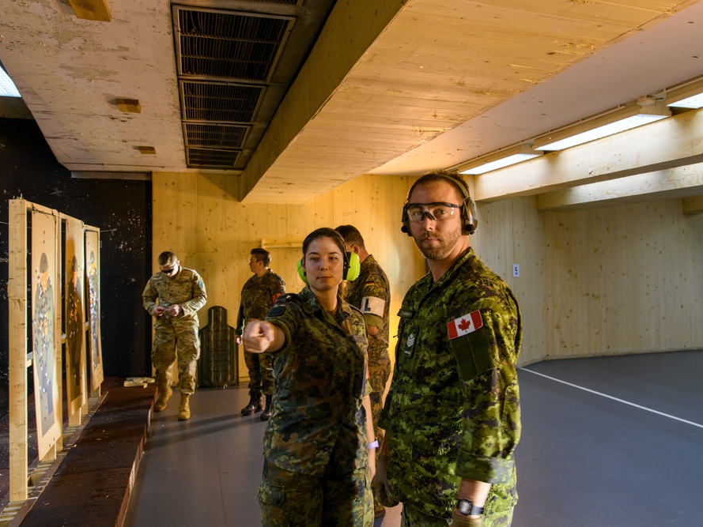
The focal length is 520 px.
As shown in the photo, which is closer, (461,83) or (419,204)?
(419,204)

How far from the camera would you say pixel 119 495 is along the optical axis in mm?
3087

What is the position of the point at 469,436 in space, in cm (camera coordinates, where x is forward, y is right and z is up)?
(129, 29, -43)

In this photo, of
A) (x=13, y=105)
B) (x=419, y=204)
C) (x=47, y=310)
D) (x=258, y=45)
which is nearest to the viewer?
(x=419, y=204)

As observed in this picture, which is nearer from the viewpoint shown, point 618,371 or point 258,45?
point 258,45

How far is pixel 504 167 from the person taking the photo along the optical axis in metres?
6.64

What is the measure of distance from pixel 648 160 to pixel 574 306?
416 centimetres

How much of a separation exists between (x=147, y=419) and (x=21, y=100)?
3.49 meters

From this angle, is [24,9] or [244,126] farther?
[244,126]

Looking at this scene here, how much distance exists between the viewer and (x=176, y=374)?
22.5 feet

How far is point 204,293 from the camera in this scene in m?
5.52

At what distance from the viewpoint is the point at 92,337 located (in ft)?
17.5

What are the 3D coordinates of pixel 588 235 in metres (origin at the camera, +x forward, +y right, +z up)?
(8.41, 3.83, 0.45)

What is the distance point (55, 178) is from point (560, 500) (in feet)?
21.0

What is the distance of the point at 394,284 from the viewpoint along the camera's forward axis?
759cm

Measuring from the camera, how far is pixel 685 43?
3014 millimetres

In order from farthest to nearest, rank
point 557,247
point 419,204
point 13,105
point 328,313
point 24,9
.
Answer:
point 557,247 → point 13,105 → point 24,9 → point 328,313 → point 419,204

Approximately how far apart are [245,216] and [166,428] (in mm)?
3046

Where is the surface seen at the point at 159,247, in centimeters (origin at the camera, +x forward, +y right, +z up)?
(675, -249, 20)

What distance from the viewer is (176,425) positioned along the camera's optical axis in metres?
5.11

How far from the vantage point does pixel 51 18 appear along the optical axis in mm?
2470

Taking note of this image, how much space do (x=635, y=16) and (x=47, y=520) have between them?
11.4 ft

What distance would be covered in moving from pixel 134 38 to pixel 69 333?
2.77m
